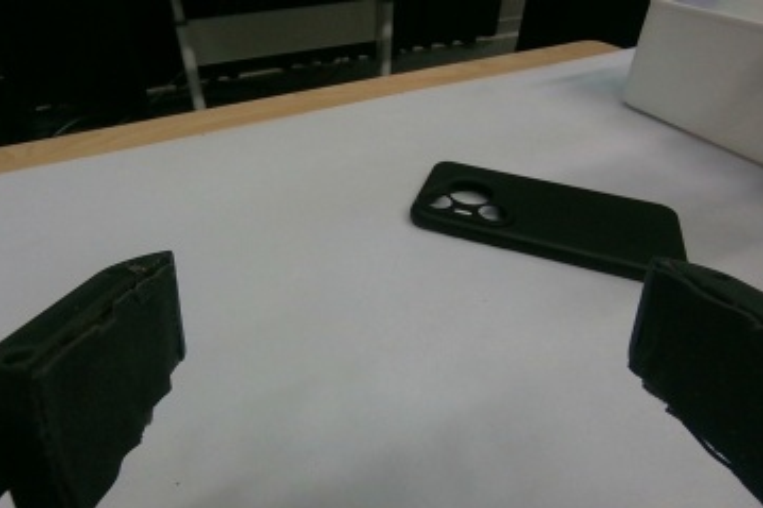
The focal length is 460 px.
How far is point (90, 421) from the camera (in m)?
0.061
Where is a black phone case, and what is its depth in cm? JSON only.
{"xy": [589, 228], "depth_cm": 28.5}
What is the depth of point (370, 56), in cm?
227.9
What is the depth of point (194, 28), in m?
1.521
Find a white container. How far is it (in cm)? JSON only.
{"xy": [721, 73], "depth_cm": 36.5}
